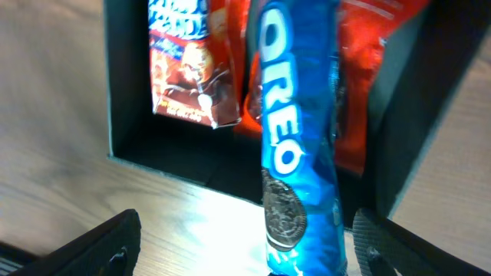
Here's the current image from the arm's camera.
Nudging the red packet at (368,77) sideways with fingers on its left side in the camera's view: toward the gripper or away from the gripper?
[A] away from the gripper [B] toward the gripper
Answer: [A] away from the gripper
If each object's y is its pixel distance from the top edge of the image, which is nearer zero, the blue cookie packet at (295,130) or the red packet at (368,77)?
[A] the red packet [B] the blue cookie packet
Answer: [A] the red packet
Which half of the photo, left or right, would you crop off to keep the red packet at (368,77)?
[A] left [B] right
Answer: [A] left
